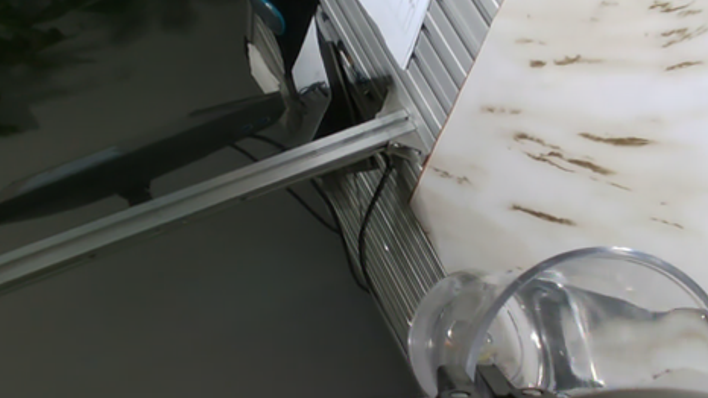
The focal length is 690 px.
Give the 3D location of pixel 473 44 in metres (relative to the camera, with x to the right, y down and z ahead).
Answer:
(0.108, -0.140, 0.628)

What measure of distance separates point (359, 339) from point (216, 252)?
1.031 feet

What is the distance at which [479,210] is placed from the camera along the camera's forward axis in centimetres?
71.8

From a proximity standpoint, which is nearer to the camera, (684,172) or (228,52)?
(684,172)

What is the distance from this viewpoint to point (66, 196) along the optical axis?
0.71 metres

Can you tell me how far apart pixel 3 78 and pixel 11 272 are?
0.91m

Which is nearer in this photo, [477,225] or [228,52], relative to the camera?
[477,225]

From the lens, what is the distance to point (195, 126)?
2.540ft

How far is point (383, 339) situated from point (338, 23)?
22.23 inches

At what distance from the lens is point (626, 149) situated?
0.50 meters

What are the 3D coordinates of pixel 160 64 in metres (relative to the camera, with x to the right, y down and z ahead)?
(-0.425, -0.294, 1.521)

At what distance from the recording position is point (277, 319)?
1230 millimetres

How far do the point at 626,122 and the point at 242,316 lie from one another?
2.899ft

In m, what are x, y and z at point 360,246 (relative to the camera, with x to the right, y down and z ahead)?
(0.011, 0.077, 1.093)

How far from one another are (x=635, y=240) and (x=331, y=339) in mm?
776

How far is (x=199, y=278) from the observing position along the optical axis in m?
1.26

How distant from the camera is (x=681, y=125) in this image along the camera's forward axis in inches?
17.47

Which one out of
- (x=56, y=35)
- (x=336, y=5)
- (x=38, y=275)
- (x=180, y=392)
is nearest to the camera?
(x=38, y=275)

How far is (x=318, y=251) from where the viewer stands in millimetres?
1280

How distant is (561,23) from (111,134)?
1140 mm

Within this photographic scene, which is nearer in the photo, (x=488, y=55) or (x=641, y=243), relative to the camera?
(x=641, y=243)

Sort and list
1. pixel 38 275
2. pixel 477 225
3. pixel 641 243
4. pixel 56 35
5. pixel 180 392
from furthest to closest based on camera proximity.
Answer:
1. pixel 56 35
2. pixel 180 392
3. pixel 477 225
4. pixel 38 275
5. pixel 641 243

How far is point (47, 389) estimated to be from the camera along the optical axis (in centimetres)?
115.4
